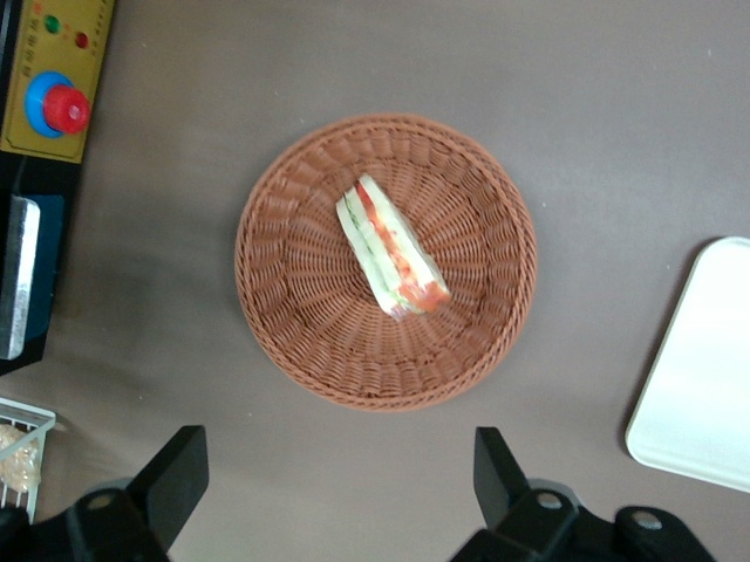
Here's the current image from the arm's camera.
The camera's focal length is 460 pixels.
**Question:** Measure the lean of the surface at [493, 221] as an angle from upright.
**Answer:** About 28°

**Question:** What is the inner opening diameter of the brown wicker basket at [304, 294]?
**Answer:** About 11 inches

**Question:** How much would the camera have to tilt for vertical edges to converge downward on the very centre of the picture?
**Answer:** About 11°

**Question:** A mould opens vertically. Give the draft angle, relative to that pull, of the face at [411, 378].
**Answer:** About 31°

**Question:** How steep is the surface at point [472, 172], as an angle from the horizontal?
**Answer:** About 63°

